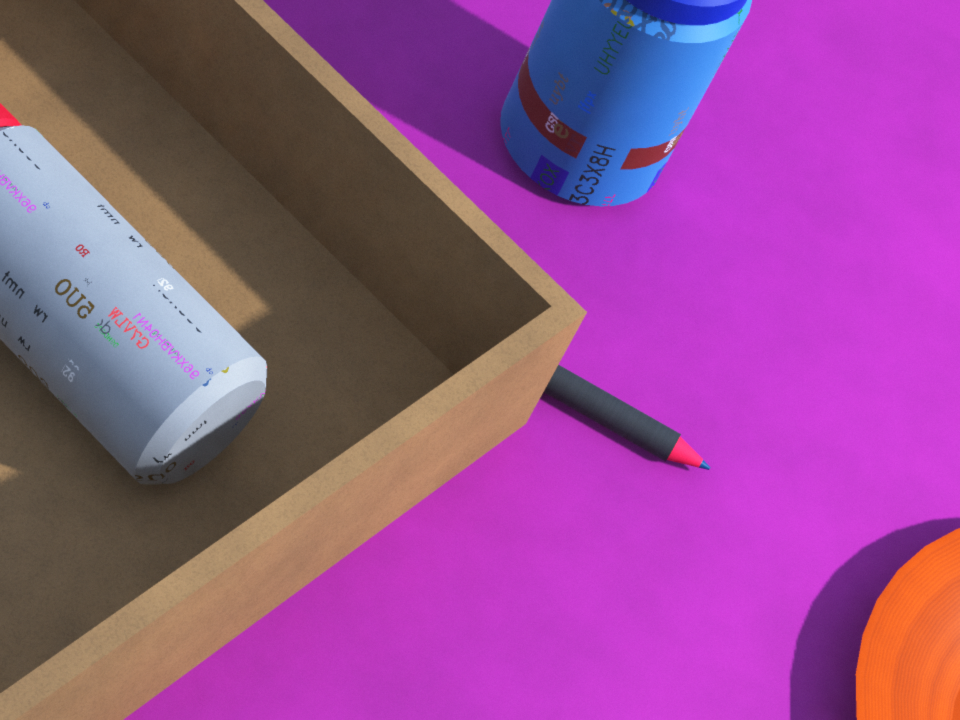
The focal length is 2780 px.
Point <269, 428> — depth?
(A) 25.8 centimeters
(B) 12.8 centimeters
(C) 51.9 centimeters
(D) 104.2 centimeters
D
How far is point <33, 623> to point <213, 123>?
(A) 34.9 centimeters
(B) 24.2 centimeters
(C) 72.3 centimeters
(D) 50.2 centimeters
B
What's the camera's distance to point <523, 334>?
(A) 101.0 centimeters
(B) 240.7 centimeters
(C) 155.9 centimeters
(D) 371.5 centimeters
A
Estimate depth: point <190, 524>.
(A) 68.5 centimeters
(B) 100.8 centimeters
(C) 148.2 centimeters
B
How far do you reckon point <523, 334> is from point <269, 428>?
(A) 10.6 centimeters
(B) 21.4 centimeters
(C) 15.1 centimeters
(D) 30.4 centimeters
A
